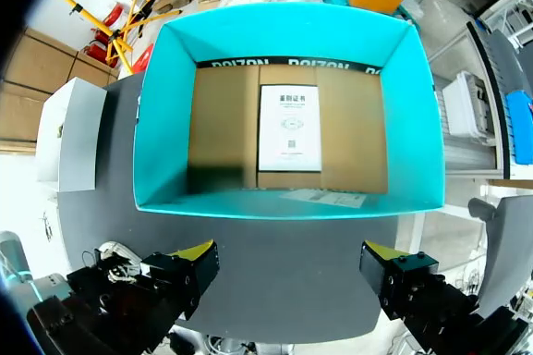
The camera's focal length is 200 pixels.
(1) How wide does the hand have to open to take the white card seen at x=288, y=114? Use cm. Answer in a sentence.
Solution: The estimated width of the white card seen at x=288, y=114 is 10.9 centimetres.
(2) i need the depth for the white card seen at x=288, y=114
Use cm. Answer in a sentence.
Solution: Seen from the camera, the white card seen at x=288, y=114 lies at a depth of 34.5 centimetres.
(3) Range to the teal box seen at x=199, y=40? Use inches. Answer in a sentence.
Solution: From the lens, the teal box seen at x=199, y=40 is about 9.8 inches away.
